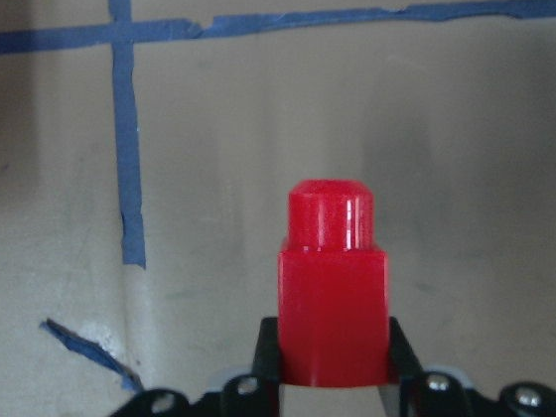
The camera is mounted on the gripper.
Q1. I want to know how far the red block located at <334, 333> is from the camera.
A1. 13.1 cm

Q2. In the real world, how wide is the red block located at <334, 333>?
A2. 3.1 cm

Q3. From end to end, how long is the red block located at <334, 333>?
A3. 6.0 cm

